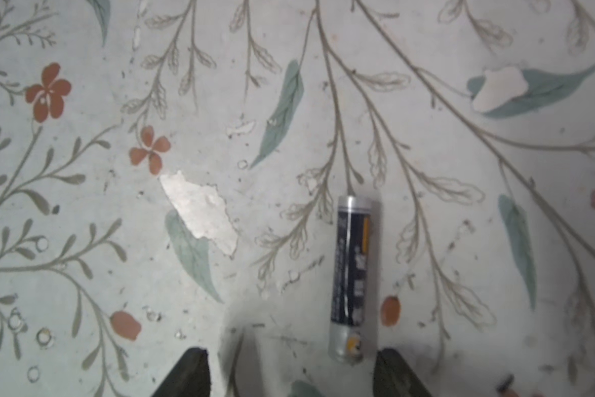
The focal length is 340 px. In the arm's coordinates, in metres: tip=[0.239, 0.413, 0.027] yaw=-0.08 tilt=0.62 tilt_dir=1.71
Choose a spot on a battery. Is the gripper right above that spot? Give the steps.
Battery: pixel (353, 275)
Going straight down, the gripper lands at: (292, 358)
Gap right in the image ≈ 0.019 m
Gap up in the image ≈ 0.024 m
Image right, in the arm's axes = (cos(yaw), sin(yaw)) = (cos(-0.08), sin(-0.08)) = (0.997, -0.080)
Image up, in the arm's axes = (-sin(yaw), cos(yaw)) = (0.080, 0.997)
Move = gap right * image right + gap up * image up = 0.019 * (0.997, -0.080) + 0.024 * (0.080, 0.997) = (0.021, 0.022) m
Goal = tip + move = (0.239, 0.413) + (0.021, 0.022) = (0.260, 0.435) m
Length of the move = sqrt(0.021^2 + 0.022^2) = 0.030 m
Lined up (within 0.02 m)? 0.030 >= 0.02, so no
